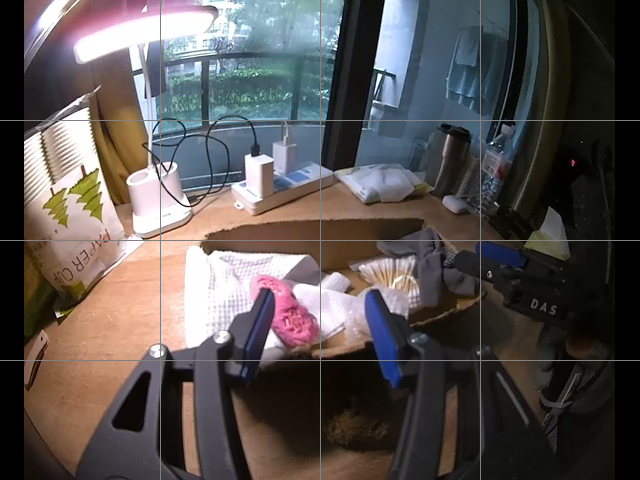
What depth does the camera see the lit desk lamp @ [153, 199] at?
around 27.8 centimetres
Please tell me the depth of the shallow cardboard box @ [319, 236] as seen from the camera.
around 24.1 centimetres
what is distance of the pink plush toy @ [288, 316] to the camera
around 16.7 centimetres
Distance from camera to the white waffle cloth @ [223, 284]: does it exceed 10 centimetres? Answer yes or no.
yes
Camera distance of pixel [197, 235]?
around 29.1 centimetres
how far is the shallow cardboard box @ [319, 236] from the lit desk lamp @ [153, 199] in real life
around 26.2 centimetres
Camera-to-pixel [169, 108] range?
around 34.1 centimetres
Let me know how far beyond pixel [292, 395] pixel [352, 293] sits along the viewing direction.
around 8.8 centimetres
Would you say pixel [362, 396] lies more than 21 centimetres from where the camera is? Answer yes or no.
no
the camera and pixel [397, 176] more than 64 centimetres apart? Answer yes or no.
no
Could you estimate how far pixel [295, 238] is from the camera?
around 23.4 centimetres
